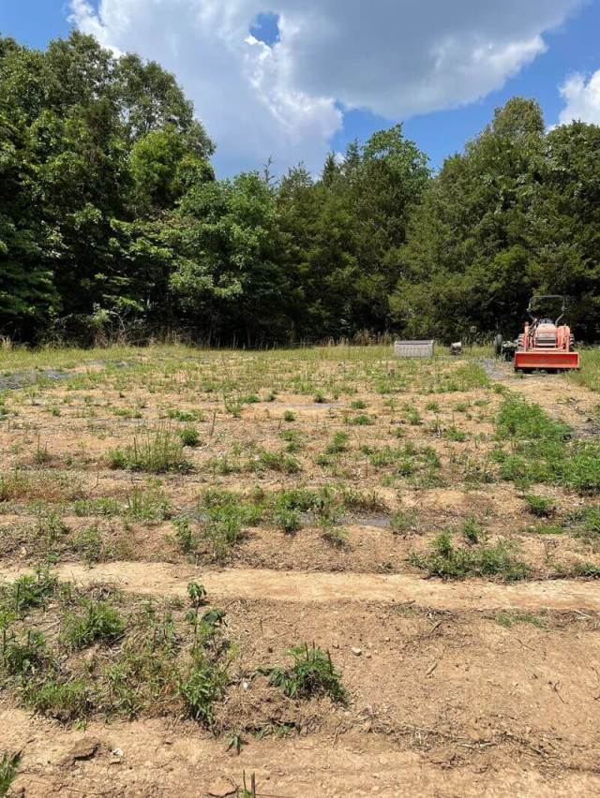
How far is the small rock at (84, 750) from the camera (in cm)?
201.2
